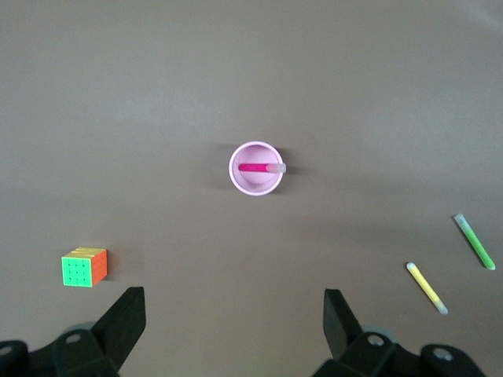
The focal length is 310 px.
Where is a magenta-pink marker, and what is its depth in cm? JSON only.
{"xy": [262, 168], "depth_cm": 53.2}
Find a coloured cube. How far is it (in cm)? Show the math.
Pixel: (84, 265)
Endpoints: (84, 247), (84, 286)
Size in the image = 286 - 247 = 39 px
Actual size ≈ 7.9 cm
Distance from the camera = focal length × actual size / size in the image = 310 × 7.9 / 39 = 62.8 cm
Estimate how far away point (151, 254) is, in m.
0.647
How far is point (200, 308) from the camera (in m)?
0.660
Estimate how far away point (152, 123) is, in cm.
60.2
